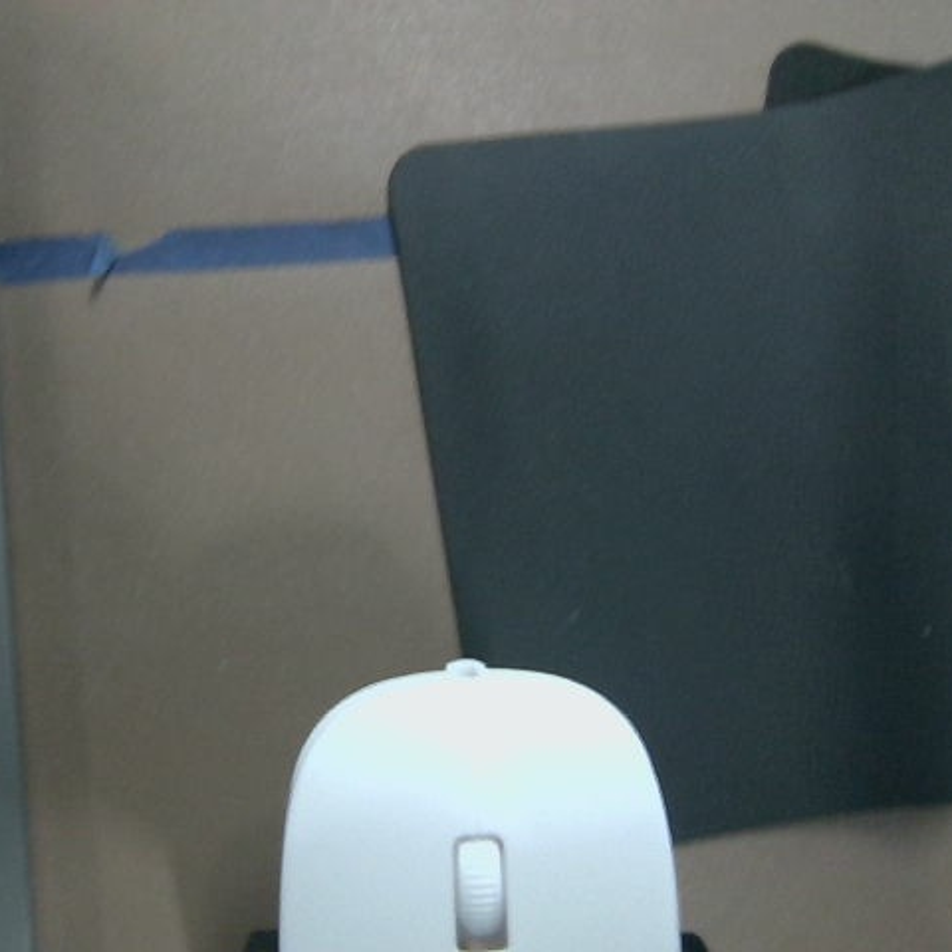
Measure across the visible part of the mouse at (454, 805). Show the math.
True span ≈ 5.5 cm
Edges: (288, 805), (663, 805)
Span in the image = 663 - 288 = 375 px
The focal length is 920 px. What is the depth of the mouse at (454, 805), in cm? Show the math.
Depth = focal length × true span / span in the image = 920 × 5.5 / 375 = 13.5 cm
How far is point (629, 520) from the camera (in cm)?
20.8
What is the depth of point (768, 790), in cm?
20.7
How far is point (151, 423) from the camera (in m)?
0.199
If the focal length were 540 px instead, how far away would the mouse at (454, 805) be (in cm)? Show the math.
Depth = focal length × true span / span in the image = 540 × 5.5 / 375 = 7.9 cm
